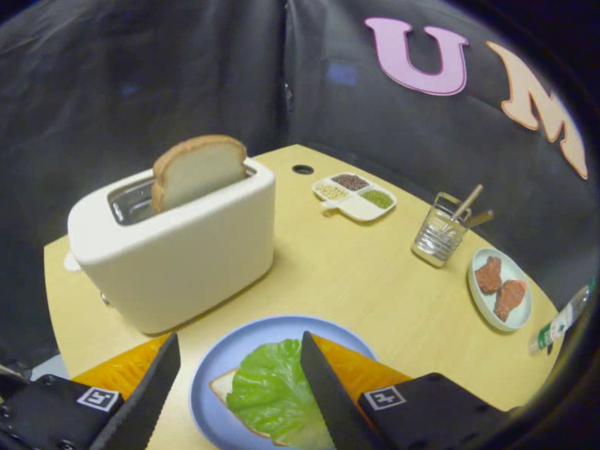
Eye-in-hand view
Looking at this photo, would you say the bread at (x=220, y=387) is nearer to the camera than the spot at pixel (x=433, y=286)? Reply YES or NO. YES
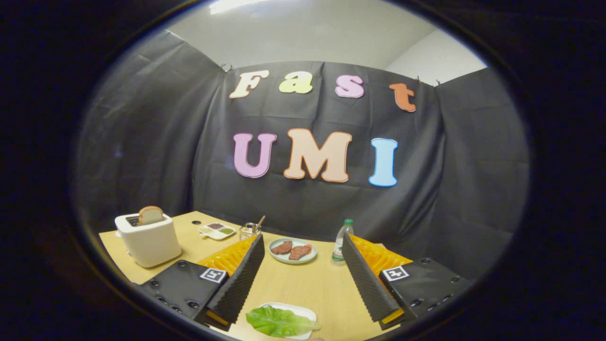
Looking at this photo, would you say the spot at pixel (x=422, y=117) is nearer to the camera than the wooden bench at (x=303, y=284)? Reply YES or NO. NO
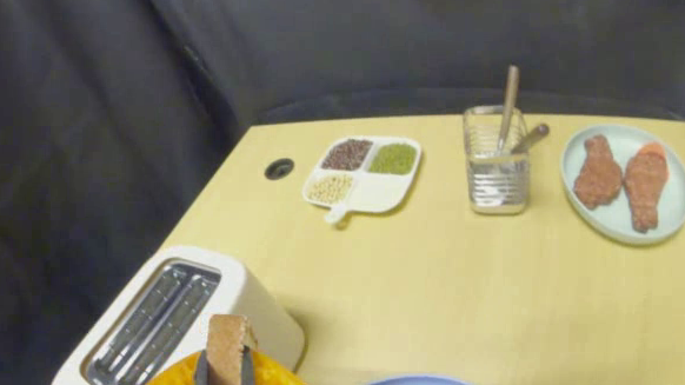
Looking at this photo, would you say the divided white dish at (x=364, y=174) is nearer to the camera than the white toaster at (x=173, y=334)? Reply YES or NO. NO
